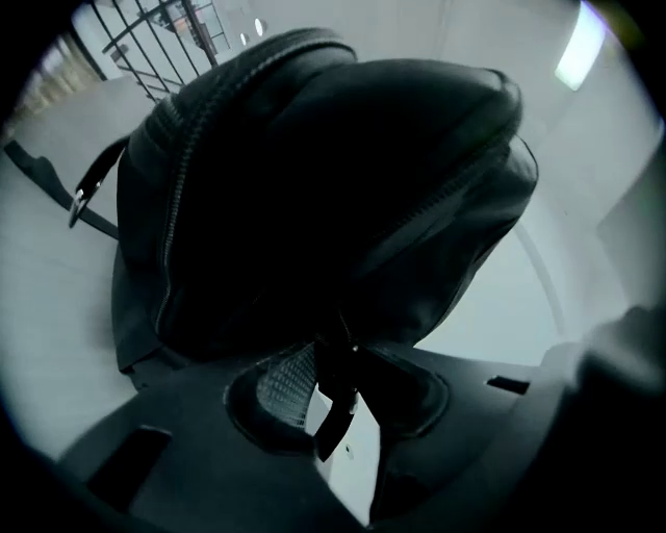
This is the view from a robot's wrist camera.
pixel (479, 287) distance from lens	57 centimetres
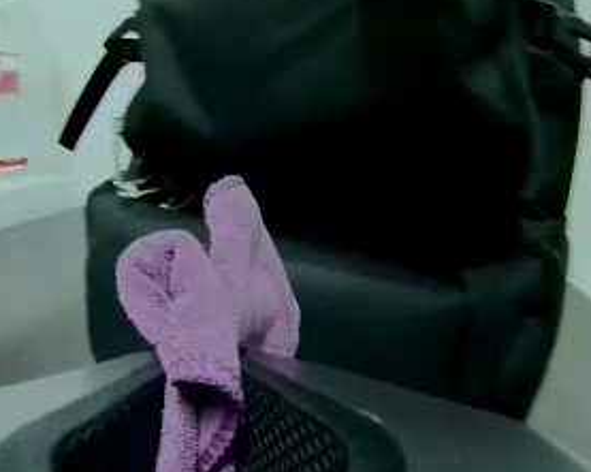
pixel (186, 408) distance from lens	9 centimetres
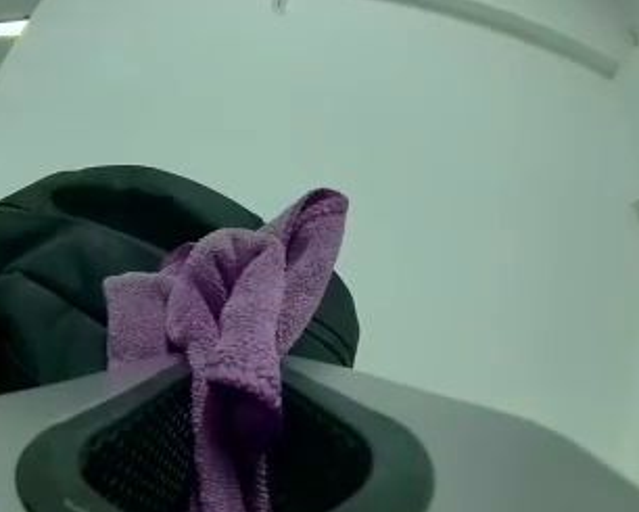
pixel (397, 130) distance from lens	78 centimetres
